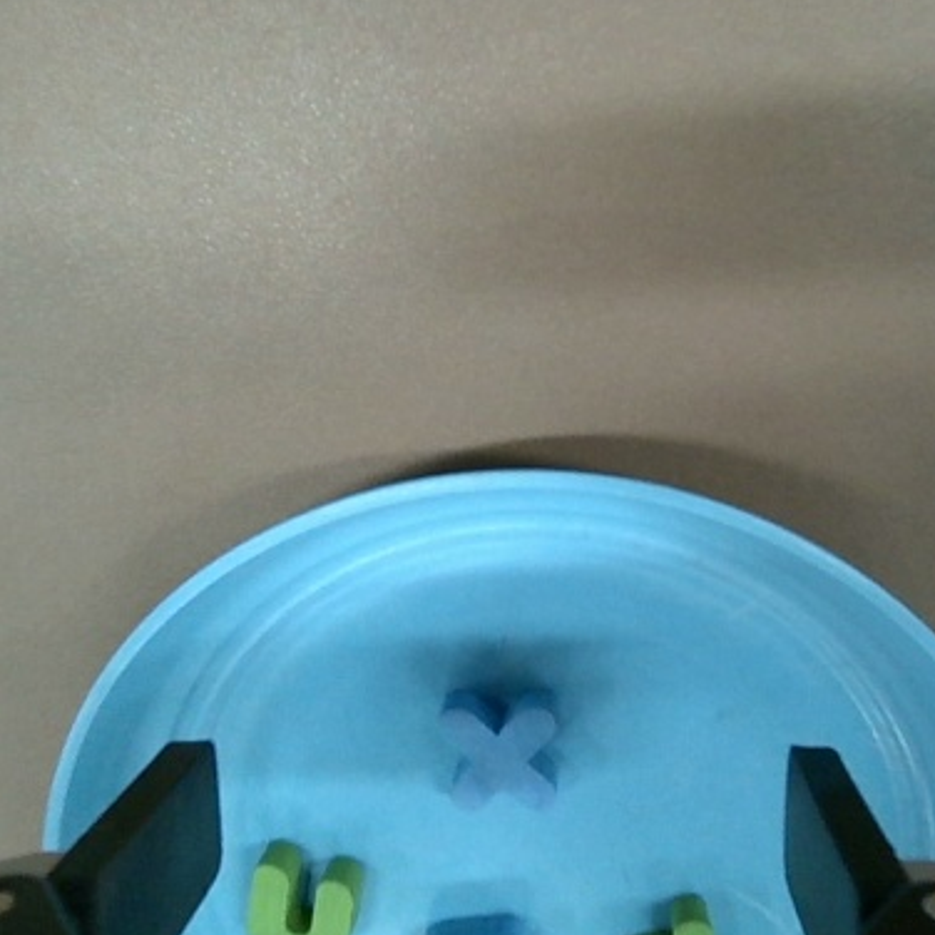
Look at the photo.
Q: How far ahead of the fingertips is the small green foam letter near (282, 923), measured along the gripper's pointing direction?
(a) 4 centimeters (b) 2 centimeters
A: (a)
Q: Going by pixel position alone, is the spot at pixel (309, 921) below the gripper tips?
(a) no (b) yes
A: (b)
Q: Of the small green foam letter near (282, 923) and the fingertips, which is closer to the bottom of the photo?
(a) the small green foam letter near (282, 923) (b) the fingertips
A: (a)
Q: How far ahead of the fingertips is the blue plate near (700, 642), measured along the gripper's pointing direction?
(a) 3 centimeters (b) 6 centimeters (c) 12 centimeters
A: (a)
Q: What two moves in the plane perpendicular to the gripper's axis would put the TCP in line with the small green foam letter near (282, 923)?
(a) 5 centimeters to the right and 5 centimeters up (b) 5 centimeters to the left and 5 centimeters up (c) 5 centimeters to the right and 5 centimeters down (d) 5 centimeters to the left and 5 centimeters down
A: (d)
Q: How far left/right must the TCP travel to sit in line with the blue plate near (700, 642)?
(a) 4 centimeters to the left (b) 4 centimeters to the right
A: (b)
